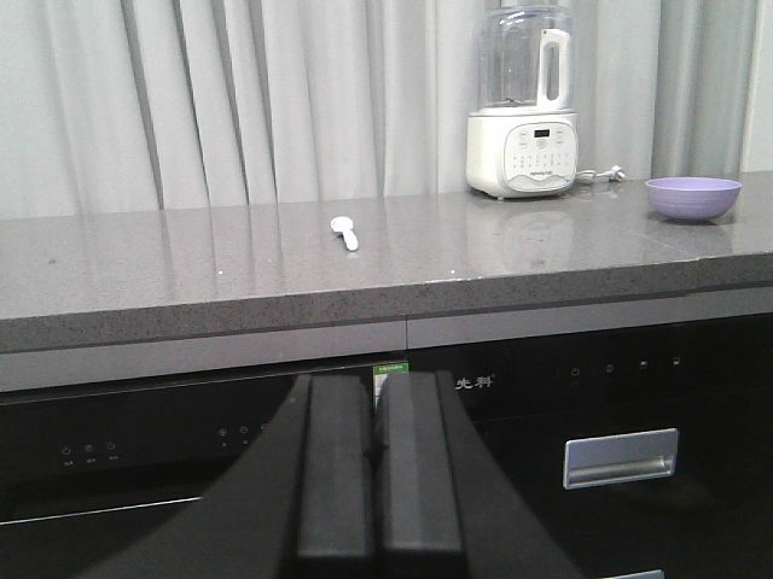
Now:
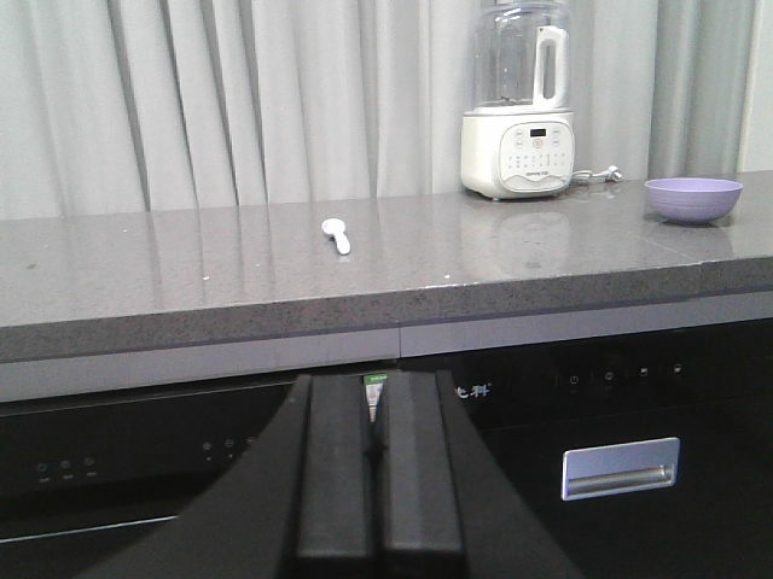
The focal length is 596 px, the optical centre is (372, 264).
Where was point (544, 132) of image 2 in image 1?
[547, 132]
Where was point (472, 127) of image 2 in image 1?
[477, 127]
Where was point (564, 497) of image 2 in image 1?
[566, 486]
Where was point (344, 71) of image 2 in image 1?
[353, 74]
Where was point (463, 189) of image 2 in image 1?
[468, 189]
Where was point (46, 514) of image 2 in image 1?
[69, 497]
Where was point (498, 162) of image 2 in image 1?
[503, 162]
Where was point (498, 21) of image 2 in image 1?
[502, 24]
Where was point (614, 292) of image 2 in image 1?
[613, 286]
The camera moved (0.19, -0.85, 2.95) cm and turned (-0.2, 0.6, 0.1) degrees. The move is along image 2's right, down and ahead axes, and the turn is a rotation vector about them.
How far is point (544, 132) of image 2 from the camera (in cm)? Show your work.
In image 1: (547, 132)
Lens distortion: small
With the camera's turn undone = (547, 132) rotated by (0.2, -0.6, -0.1) degrees = (540, 130)
Parallax in x = 540 - 544 = -4 px, too small to triangulate
Depth by eye ≈ 112.2 cm
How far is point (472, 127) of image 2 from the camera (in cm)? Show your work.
In image 1: (477, 127)
Lens distortion: small
With the camera's turn undone = (477, 127) rotated by (0.2, -0.6, -0.1) degrees = (470, 125)
Parallax in x = 470 - 472 = -2 px, too small to triangulate
Depth by eye ≈ 117.9 cm
